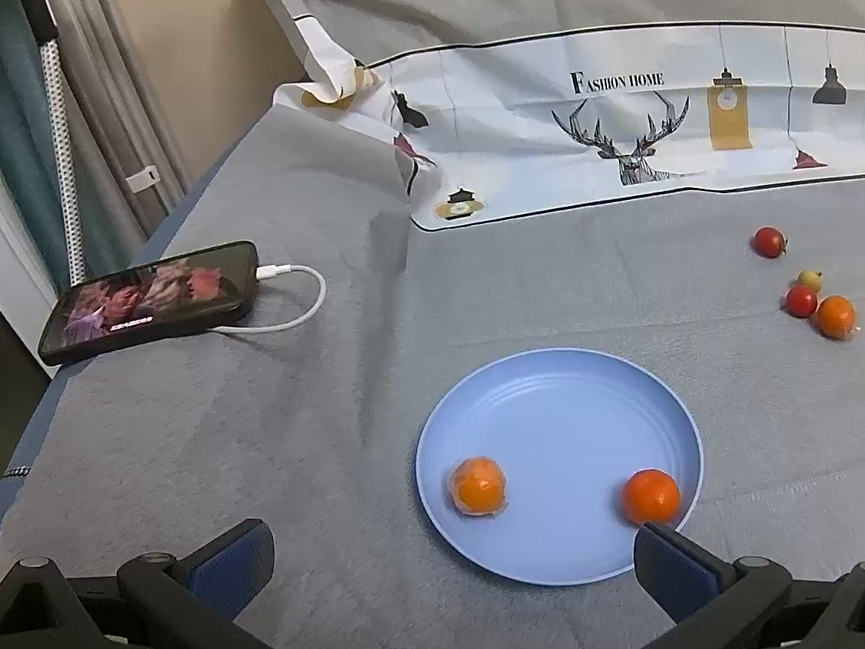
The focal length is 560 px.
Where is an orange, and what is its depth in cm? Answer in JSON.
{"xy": [649, 493], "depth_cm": 32.6}
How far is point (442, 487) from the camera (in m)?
0.371
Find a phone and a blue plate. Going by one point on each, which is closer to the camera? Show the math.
Phone: pixel (197, 291), depth ≈ 31.6 cm
Blue plate: pixel (570, 422), depth ≈ 40.1 cm
Compare the depths: 31.6 < 40.1
Closer: phone
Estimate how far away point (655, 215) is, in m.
0.572
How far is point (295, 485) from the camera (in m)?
0.306
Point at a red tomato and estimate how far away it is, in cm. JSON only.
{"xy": [769, 241], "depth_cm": 49.1}
